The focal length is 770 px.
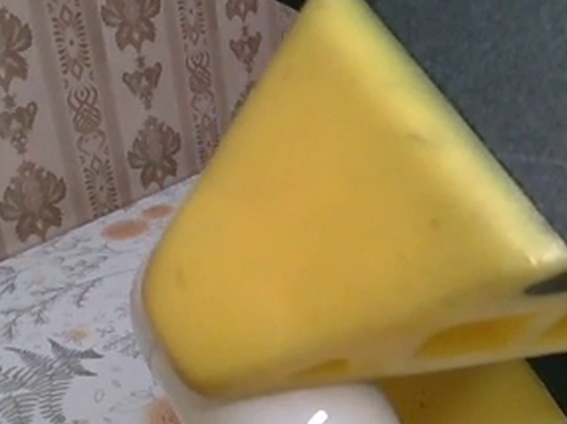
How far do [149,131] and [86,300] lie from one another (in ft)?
0.836

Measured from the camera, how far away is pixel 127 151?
0.742 m

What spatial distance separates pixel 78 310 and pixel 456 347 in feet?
1.597

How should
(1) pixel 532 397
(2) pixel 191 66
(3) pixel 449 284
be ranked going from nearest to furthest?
(3) pixel 449 284, (1) pixel 532 397, (2) pixel 191 66

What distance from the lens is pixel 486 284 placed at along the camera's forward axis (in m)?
0.063

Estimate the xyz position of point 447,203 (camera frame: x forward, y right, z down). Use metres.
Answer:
(0.065, 0.013, -0.001)

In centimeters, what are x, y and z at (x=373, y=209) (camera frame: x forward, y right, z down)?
(6.8, 0.8, 0.0)

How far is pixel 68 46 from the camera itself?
2.205 feet

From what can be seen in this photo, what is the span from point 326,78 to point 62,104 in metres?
0.645

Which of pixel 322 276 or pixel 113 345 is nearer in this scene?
pixel 322 276

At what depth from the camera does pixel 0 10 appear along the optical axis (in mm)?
621

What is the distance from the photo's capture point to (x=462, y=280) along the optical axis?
6.3 centimetres

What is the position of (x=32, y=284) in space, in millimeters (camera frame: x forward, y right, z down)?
(577, -191, 55)

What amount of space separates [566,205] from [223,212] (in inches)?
1.23

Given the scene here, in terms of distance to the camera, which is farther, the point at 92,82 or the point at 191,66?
the point at 191,66

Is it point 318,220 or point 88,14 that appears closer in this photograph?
point 318,220

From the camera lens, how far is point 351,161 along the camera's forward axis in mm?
69

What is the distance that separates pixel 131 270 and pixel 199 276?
1.709 feet

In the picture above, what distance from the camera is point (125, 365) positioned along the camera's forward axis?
1.530 feet

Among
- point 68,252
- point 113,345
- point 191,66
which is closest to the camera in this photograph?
point 113,345

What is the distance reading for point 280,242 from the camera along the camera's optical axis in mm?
72

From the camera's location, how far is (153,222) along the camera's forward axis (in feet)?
2.174
